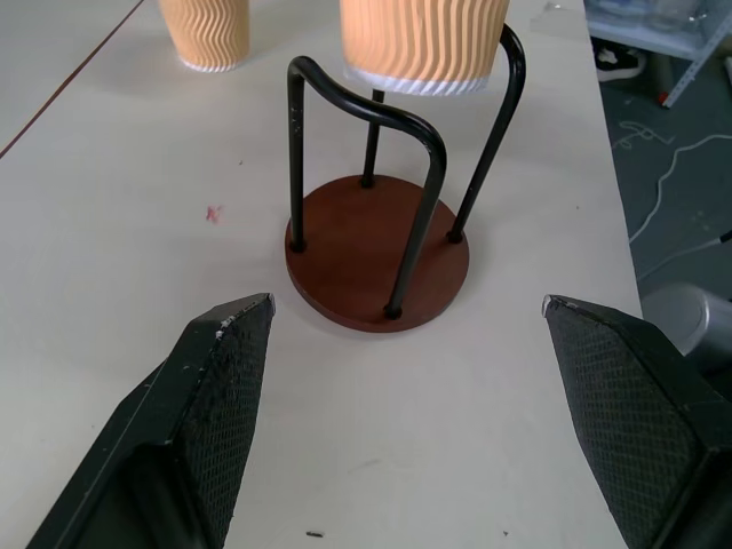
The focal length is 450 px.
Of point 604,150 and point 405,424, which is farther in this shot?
point 604,150

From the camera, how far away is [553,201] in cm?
29.1

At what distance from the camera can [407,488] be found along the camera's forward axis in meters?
0.193

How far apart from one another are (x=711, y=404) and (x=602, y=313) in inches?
1.02

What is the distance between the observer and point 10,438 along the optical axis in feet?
0.610

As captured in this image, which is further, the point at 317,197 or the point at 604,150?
the point at 604,150

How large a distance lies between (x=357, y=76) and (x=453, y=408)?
0.152 m

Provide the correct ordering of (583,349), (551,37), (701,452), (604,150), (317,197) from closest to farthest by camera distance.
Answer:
(701,452)
(583,349)
(317,197)
(604,150)
(551,37)

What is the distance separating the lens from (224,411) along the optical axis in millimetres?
71

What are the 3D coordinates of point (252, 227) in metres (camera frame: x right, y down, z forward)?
(-0.065, -0.028, 0.258)

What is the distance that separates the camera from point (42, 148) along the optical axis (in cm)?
27.2

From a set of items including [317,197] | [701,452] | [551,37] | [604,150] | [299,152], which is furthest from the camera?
[551,37]

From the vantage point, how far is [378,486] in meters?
0.193

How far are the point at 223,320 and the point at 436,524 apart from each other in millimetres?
156

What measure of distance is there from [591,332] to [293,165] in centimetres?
14.1

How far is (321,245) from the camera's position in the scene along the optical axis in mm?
245

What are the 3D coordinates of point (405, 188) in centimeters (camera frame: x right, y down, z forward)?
(2.4, -5.3, 27.0)

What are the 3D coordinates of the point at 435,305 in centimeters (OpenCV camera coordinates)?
(3.6, 1.5, 23.3)

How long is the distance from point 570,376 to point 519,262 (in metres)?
0.180

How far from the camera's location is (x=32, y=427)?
0.189m

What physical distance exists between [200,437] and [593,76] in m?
0.430

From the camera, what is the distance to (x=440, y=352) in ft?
0.751
